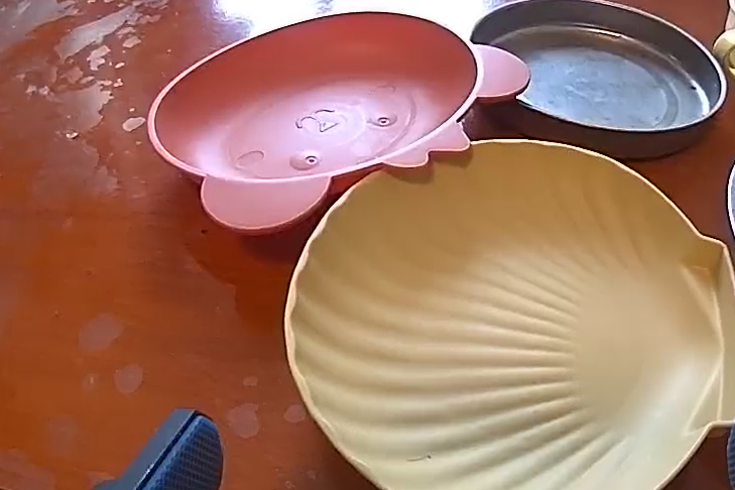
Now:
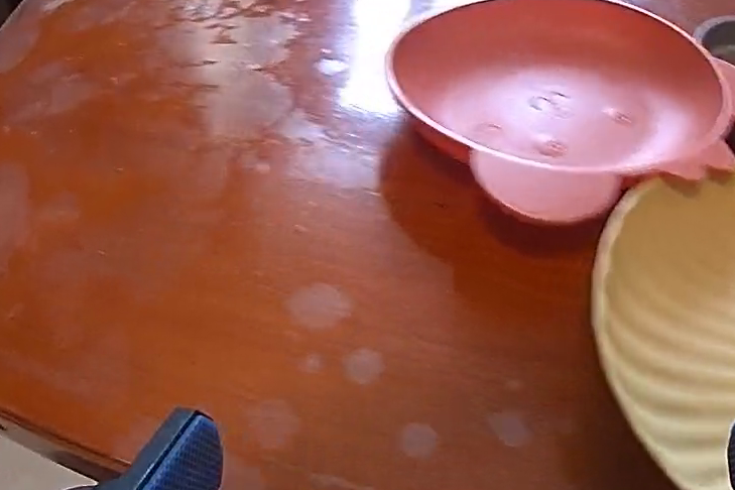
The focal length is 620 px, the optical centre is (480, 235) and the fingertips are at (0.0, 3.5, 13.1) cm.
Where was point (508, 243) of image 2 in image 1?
[261, 256]
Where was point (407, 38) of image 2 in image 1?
[178, 86]
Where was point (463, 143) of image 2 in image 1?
[197, 173]
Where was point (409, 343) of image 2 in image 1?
[167, 356]
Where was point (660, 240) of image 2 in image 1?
[387, 230]
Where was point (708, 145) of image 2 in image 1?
[443, 130]
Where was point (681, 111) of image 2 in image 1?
[440, 102]
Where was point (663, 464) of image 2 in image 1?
[346, 443]
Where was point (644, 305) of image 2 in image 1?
[365, 295]
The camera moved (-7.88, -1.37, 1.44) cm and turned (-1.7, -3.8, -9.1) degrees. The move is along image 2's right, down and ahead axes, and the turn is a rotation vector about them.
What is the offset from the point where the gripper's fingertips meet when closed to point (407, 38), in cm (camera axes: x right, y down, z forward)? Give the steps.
Same point in image 1: (178, 86)
Lens distortion: too large to triangulate
Depth ~ 25.1 cm
Right of the camera ~ -3.1 cm
Down from the camera ~ -8.3 cm
From the fingertips = (right, down, depth) - fingertips = (-3.1, -8.3, 25.1) - (0.0, 3.5, 13.1) = (-3.1, -11.8, 12.0) cm
If I closed now, would that point be between the fingertips? no
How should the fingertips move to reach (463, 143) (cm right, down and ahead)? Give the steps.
Same point in image 1: (197, 173)
Lens distortion: too large to triangulate
Depth ~ 20.3 cm
Right of the camera = (x - centre x) * depth / focal length = (463 - 480) * 20.3 / 620 = -0.6 cm
Down from the camera = (y - centre y) * depth / focal length = (143 - 235) * 20.3 / 620 = -3.0 cm
From the fingertips = (right, down, depth) - fingertips = (-0.6, -3.0, 20.3) - (0.0, 3.5, 13.1) = (-0.6, -6.5, 7.2) cm
If I closed now, would that point be between the fingertips? no
